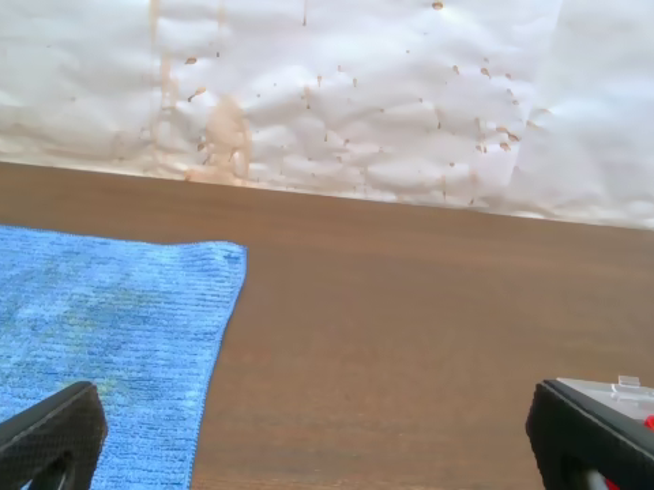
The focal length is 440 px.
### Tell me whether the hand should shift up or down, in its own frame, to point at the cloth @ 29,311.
down

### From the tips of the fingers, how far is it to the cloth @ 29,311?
337 millimetres

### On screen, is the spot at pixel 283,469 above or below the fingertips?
below

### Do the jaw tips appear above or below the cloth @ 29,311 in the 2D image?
below

